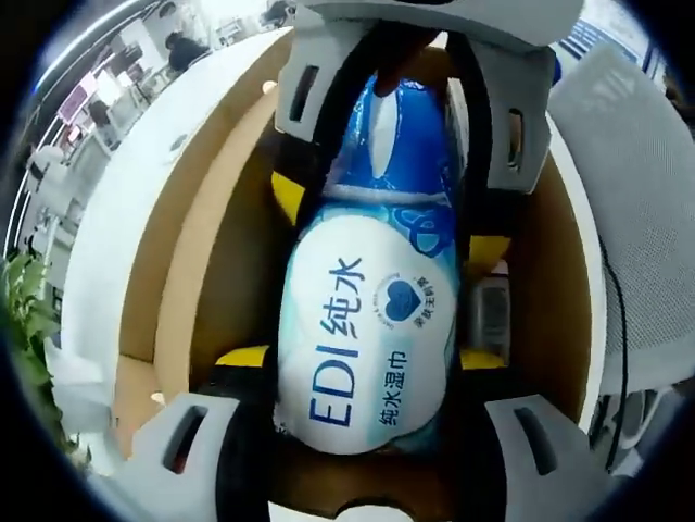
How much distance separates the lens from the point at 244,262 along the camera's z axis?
4.15 inches

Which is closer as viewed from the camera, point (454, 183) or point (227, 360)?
point (227, 360)

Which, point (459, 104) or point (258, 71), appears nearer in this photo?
point (459, 104)

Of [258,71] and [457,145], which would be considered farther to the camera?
[258,71]

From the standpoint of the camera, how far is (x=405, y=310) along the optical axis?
0.301 feet

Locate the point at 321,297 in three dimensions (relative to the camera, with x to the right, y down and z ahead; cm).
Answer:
(-1.5, 1.9, 9.6)

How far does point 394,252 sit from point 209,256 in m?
0.08

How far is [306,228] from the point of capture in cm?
11.4

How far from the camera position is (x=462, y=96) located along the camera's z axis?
0.13m

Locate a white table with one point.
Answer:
[119,218]

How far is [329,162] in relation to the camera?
0.339ft

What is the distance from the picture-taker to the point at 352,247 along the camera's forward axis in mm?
101

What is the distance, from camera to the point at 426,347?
87 mm

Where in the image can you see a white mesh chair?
[641, 196]

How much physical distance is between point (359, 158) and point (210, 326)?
4.75 inches

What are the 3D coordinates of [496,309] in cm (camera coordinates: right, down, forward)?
(7.9, 3.2, 11.1)

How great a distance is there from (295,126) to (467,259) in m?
0.10

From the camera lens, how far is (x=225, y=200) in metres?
0.09

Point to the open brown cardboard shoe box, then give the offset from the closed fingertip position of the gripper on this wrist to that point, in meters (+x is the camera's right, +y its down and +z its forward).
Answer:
(212, 250), offset (-0.061, -0.051, -0.038)

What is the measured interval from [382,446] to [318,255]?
0.09 meters
